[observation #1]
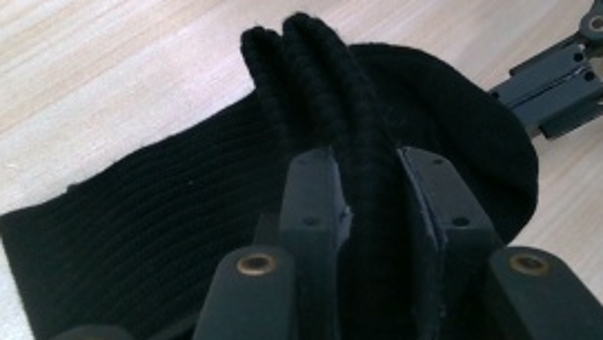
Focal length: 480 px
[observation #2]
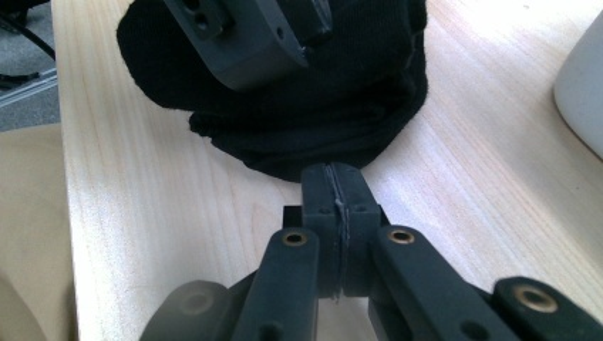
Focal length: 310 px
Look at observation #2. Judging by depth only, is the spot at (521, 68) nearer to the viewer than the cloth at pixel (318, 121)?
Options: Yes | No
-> No
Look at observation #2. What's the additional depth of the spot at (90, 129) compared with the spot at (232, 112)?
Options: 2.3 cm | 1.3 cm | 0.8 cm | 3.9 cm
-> 3.9 cm
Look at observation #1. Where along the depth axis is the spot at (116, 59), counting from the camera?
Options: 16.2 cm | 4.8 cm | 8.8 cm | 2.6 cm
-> 16.2 cm
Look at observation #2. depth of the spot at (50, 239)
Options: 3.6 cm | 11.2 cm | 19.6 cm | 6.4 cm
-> 19.6 cm
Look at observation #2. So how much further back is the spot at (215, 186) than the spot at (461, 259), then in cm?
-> 2.0 cm.
